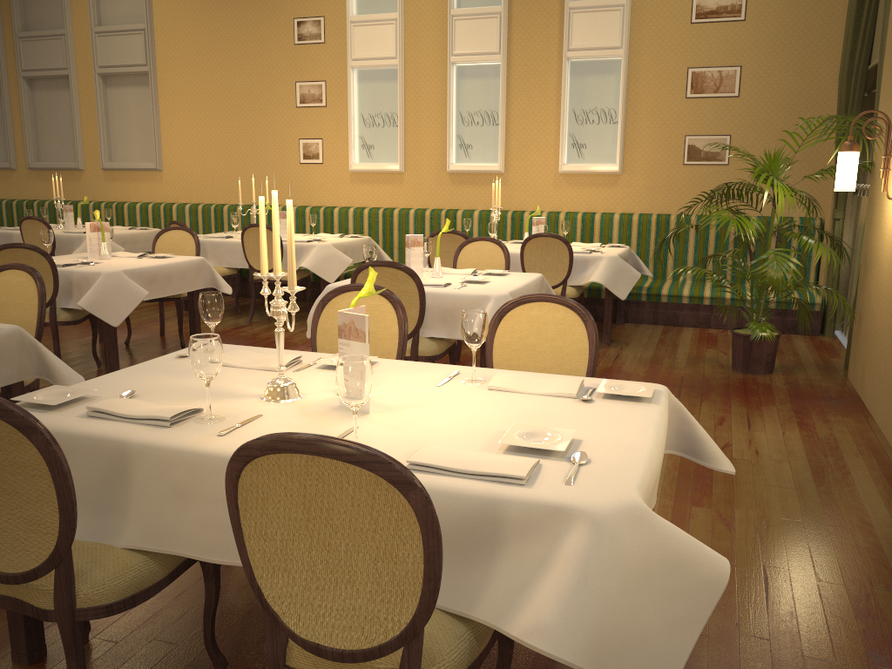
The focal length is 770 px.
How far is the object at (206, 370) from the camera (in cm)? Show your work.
Edges: (203, 333), (210, 425)
True size ≈ 24.1 cm
Size in the image = sqrt((210 - 203)^2 + (425 - 333)^2) = 92 px
Depth = focal length * true size / size in the image = 770 * 24.1 / 92 = 201.7 cm
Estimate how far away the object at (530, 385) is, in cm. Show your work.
Edges: (491, 379), (581, 387)
True size ≈ 28.1 cm
Size in the image = sqrt((581 - 491)^2 + (387 - 379)^2) = 90 px
Depth = focal length * true size / size in the image = 770 * 28.1 / 90 = 240.4 cm
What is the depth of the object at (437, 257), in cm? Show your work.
Edges: (447, 218), (437, 278)
True size ≈ 38.8 cm
Size in the image = sqrt((447 - 437)^2 + (278 - 218)^2) = 61 px
Depth = focal length * true size / size in the image = 770 * 38.8 / 61 = 489.8 cm
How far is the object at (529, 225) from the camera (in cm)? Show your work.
Edges: (540, 209), (523, 239)
True size ≈ 31.6 cm
Size in the image = sqrt((540 - 523)^2 + (239 - 209)^2) = 34 px
Depth = focal length * true size / size in the image = 770 * 31.6 / 34 = 715.6 cm
